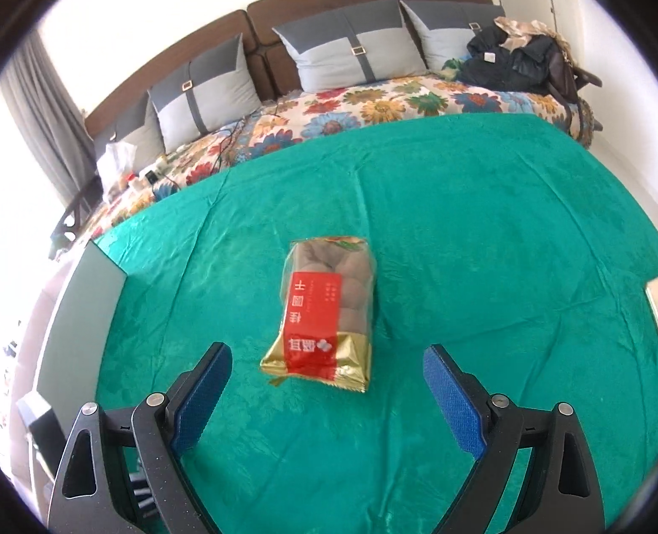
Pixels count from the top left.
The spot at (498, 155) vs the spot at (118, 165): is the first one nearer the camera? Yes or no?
Yes.

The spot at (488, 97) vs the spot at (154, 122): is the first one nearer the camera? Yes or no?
Yes.

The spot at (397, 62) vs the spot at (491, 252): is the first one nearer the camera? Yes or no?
No.

